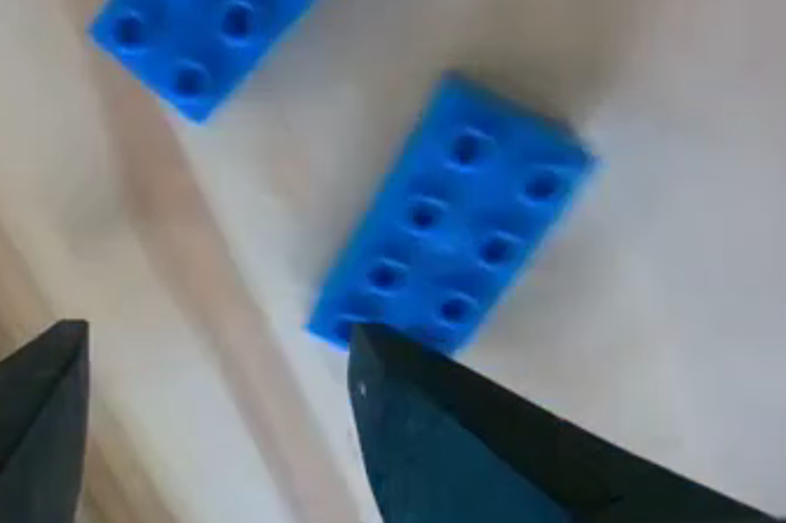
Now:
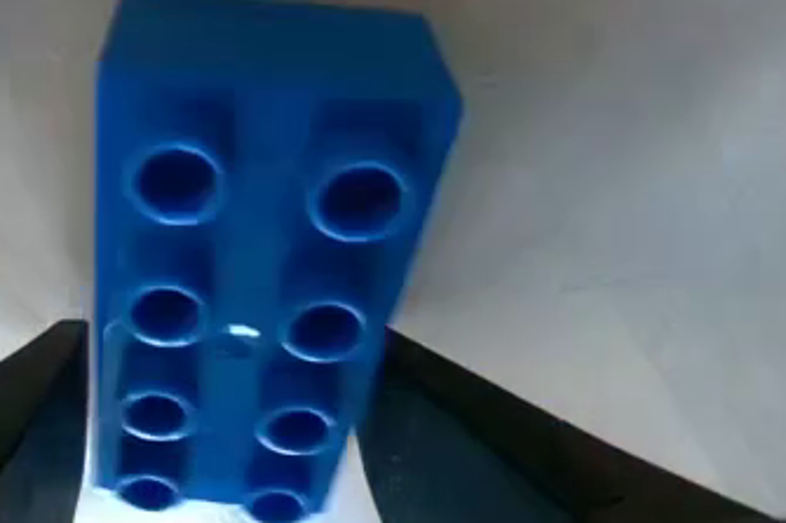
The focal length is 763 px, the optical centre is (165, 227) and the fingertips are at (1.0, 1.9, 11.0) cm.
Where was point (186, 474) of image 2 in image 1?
[378, 319]
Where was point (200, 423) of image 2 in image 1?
[405, 289]
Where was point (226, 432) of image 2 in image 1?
[415, 299]
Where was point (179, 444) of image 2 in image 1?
[386, 299]
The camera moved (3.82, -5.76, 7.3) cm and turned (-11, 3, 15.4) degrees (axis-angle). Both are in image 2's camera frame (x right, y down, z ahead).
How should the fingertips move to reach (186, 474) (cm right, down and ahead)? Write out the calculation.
Same point in image 1: (378, 319)
Lens distortion: small
Corrected for the turn = (378, 319) rotated by (11, -3, -15.4) degrees = (333, 120)
Disparity in y = 120 − 474 = -354 px
Pixels from centre = 120 − 227 = -107 px
Depth = (focal length × move down − pixels from centre × move ahead) / disparity = (763 × (-5.76) − (-107) × 7.3) / (-354) = (-4394.88 − (-781.1)) / (-354) = -3613.78 / (-354) = 10.2 cm
Right of the camera = (x − centre x) × depth / focal length = (186 − 165) × 10.2 / 763 = 0.3 cm
Down from the camera = (y − centre y) × depth / focal length = (474 − 227) × 10.2 / 763 = 3.3 cm
From the fingertips = (right, down, depth) − fingertips = (0.3, 3.3, 10.2) − (1.0, 1.9, 11.0) = (-0.7, 1.4, -0.8) cm
Between the fingers? maybe
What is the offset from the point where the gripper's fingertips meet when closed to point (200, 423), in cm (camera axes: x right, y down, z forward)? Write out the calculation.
Same point in image 1: (405, 289)
Lens distortion: small
Corrected for the turn = (405, 289) rotated by (11, -3, -15.4) degrees = (353, 83)
Disparity in y = 83 − 423 = -340 px
Pixels from centre = 83 − 227 = -144 px
Depth = (focal length × move down − pixels from centre × move ahead) / disparity = (763 × (-5.76) − (-144) × 7.3) / (-340) = (-4394.88 − (-1051.2)) / (-340) = -3343.68 / (-340) = 9.8 cm
Right of the camera = (x − centre x) × depth / focal length = (200 − 165) × 9.8 / 763 = 0.4 cm
Down from the camera = (y − centre y) × depth / focal length = (423 − 227) × 9.8 / 763 = 2.5 cm
From the fingertips = (right, down, depth) − fingertips = (0.4, 2.5, 9.8) − (1.0, 1.9, 11.0) = (-0.6, 0.6, -1.2) cm
Between the fingers? yes
